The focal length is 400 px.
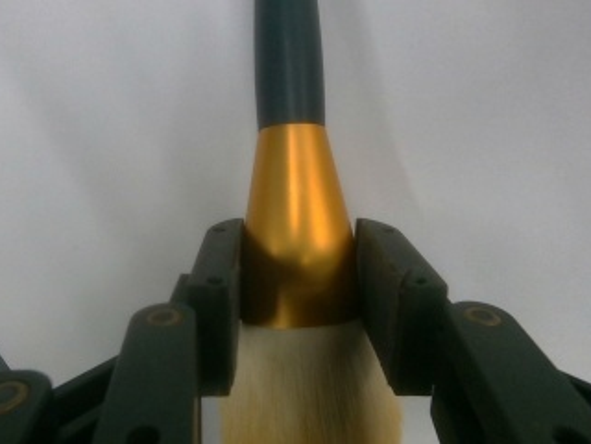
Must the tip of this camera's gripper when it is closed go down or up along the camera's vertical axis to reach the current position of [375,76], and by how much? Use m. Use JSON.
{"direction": "up", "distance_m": 0.048}

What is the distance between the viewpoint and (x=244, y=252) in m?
0.09

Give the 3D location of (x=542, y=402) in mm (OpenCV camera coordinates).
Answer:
(30, 22, 51)

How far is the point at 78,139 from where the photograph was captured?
4.78 inches

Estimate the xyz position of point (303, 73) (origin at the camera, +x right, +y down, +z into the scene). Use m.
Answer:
(0.002, -0.032, 0.086)

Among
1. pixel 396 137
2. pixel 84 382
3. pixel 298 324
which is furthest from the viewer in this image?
pixel 396 137

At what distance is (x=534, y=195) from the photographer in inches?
5.06

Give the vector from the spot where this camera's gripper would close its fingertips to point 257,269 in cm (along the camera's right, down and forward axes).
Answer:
(-0.8, 0.4, -2.7)

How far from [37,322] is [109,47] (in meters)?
0.10

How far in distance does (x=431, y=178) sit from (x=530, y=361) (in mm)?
76

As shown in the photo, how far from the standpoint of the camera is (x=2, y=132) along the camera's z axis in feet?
0.40

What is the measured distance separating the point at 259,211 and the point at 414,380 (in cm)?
4.3

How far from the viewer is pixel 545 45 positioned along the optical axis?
117 mm

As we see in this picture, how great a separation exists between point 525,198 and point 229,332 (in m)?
0.10

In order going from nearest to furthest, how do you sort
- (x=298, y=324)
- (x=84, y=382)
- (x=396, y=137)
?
(x=84, y=382) < (x=298, y=324) < (x=396, y=137)

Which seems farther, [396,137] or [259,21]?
[396,137]

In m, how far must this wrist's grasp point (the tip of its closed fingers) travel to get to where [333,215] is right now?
0.03

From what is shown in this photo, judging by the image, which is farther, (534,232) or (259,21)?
(534,232)

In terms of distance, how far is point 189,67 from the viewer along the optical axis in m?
0.12

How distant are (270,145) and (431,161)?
0.200 ft

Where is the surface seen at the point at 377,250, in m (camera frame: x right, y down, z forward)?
(0.016, 0.006, 0.083)

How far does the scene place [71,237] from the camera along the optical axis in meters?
0.13

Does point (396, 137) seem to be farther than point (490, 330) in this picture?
Yes

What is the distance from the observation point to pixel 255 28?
9.1 cm

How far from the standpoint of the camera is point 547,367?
5.7 centimetres

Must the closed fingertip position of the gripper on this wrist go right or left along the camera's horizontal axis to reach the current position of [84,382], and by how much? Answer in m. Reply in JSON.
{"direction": "left", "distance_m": 0.033}

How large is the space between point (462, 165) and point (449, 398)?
0.260 feet
